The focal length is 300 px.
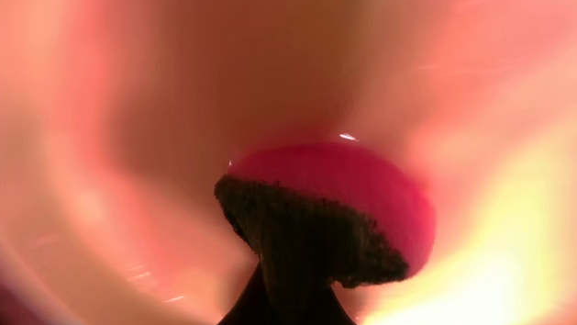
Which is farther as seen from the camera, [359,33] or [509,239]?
[509,239]

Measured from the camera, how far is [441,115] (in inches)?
2.76

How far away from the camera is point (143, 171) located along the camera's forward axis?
0.086m

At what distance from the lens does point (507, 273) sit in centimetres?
9.0

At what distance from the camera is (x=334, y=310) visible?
0.197 ft

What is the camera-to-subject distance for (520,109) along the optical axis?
0.223 feet

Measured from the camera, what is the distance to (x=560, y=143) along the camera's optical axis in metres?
0.071

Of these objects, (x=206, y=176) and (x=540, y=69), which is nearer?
(x=540, y=69)

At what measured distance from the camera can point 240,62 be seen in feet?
0.225

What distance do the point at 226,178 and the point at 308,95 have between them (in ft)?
0.105

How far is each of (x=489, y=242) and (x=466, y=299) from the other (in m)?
0.024

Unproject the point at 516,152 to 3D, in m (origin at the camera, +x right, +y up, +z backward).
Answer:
(0.056, 0.002, -0.072)

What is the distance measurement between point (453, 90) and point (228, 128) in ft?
0.177

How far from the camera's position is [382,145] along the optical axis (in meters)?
0.077

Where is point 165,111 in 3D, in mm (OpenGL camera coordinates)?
(-31, 13, -76)

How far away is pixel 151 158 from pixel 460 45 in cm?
8.1
